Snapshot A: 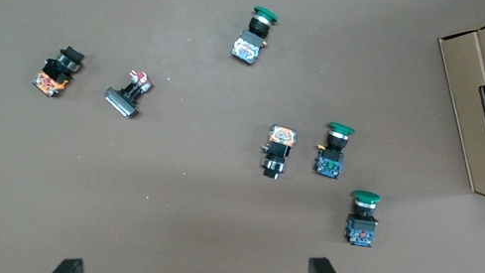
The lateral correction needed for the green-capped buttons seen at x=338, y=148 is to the right.
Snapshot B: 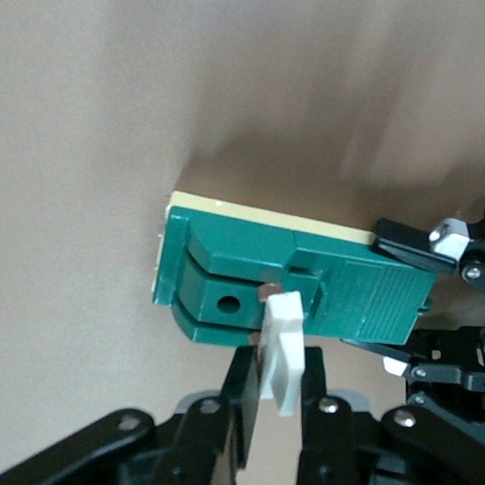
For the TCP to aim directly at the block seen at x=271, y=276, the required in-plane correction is 3 millimeters left and 36 millimeters up.
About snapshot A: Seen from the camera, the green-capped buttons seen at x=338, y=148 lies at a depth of 569 millimeters.
